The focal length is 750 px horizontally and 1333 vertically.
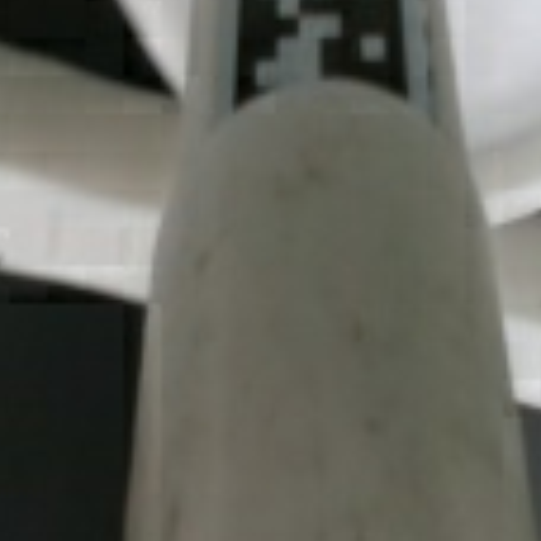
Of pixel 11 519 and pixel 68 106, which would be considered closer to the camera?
pixel 68 106

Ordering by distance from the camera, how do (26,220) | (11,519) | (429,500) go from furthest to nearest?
(11,519) → (26,220) → (429,500)

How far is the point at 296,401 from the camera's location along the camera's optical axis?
7.3 cm

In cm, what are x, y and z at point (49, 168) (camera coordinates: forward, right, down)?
(21.7, -6.3, -1.7)

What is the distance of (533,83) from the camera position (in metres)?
0.223

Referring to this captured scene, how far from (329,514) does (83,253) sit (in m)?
0.167

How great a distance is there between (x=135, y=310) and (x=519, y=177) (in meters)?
0.136

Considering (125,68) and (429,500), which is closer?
(429,500)

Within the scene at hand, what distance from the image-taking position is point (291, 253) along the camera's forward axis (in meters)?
0.079

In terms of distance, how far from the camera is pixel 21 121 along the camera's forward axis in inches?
8.65

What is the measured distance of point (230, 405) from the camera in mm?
74

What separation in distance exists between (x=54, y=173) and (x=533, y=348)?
14.8 cm

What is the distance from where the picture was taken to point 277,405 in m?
0.073

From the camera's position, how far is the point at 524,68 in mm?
221

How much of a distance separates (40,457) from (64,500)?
18mm

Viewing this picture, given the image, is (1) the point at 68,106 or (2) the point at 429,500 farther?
(1) the point at 68,106

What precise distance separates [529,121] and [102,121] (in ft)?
0.427

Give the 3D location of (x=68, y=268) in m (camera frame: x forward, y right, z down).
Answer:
(0.225, -0.060, 0.000)

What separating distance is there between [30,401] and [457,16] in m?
0.183

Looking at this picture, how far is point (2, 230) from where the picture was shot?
0.219m

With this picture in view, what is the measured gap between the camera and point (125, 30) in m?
0.226

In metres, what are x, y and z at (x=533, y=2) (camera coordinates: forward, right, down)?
(0.212, 0.075, -0.043)

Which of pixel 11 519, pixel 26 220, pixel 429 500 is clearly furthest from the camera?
pixel 11 519
